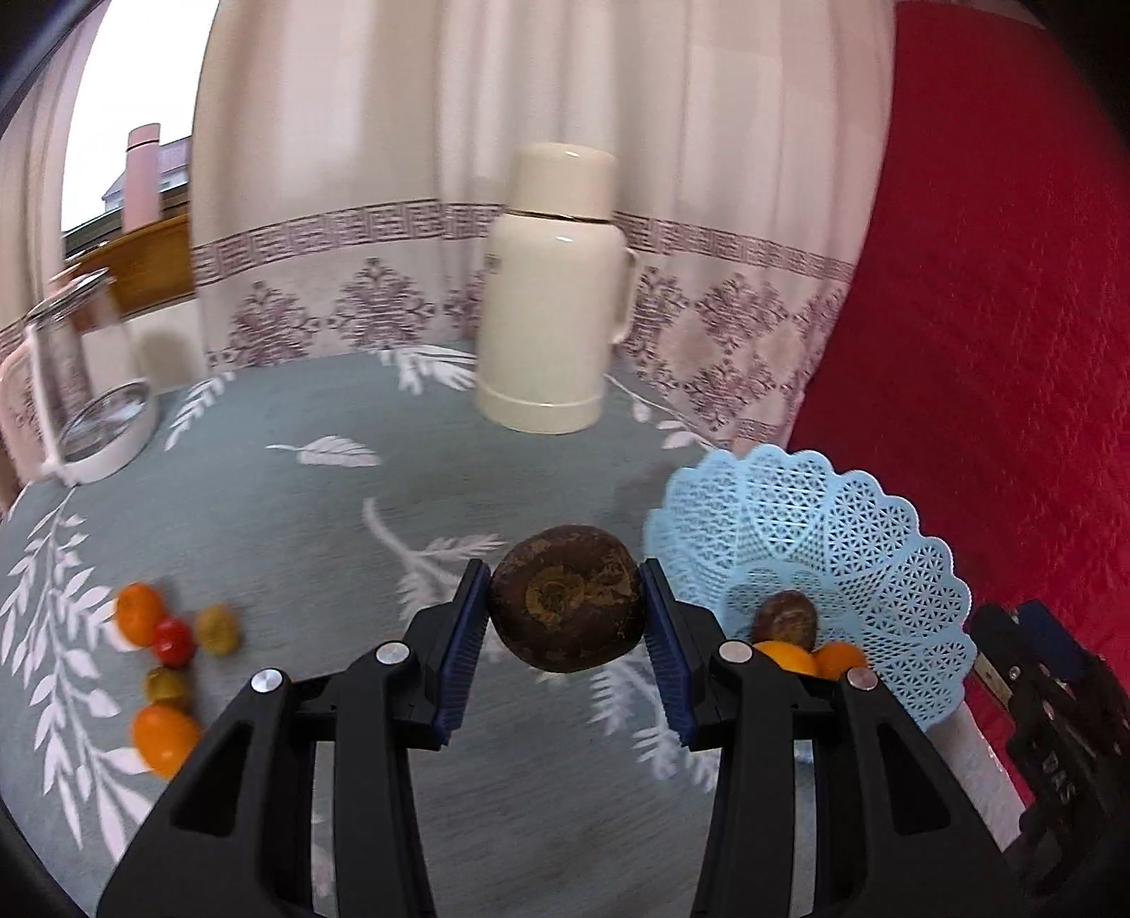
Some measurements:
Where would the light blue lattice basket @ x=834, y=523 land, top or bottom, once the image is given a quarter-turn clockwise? bottom
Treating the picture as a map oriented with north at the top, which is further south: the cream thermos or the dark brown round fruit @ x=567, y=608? the dark brown round fruit
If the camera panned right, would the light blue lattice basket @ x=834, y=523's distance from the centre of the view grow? no
